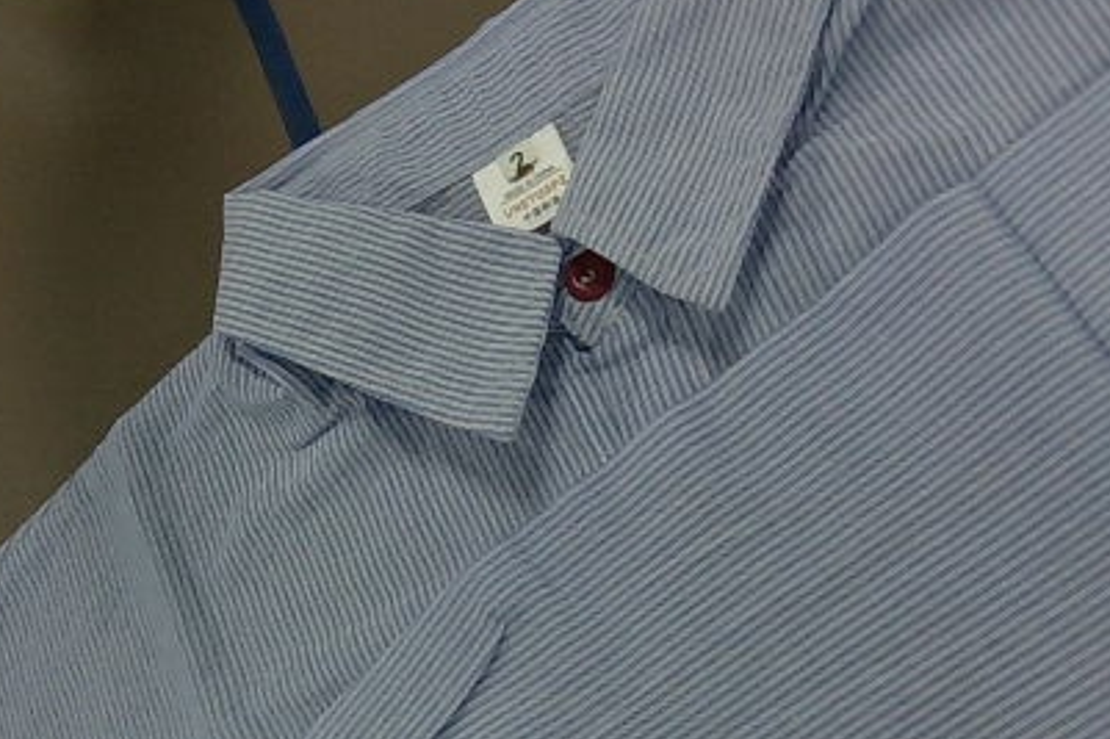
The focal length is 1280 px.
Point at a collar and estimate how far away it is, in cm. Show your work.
Position in the image: (519, 247)
Edges: (311, 367), (828, 0)
Span in the image = √((828 − 311)² + (367 − 0)²) = 634 px
Physical span ≈ 15.5 cm
Depth = focal length × physical span ÷ span in the image = 1280 × 15.5 ÷ 634 = 31.3 cm
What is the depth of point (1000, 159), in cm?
28.6
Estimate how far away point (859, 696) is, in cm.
28.0
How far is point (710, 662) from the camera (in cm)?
29.6
